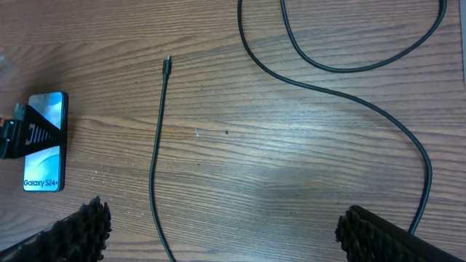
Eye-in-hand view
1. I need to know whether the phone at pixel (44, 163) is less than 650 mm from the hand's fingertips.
Yes.
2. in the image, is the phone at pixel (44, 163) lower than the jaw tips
No.
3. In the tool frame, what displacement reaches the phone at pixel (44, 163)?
291 mm to the left, 128 mm down and 236 mm forward.
